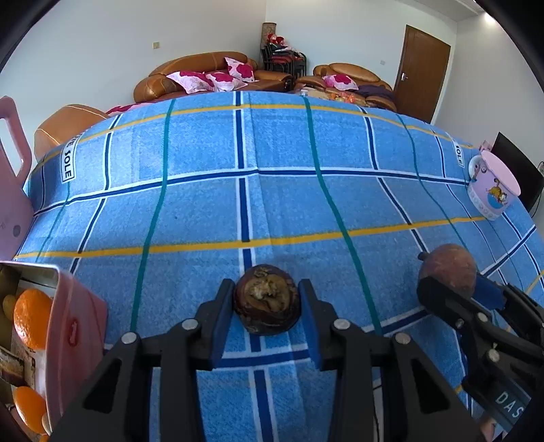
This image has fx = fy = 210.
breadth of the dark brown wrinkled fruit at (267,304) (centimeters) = 3.5
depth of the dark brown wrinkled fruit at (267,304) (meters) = 0.100
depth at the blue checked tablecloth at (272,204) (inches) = 6.8
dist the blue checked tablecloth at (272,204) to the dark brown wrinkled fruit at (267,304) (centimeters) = 9.5
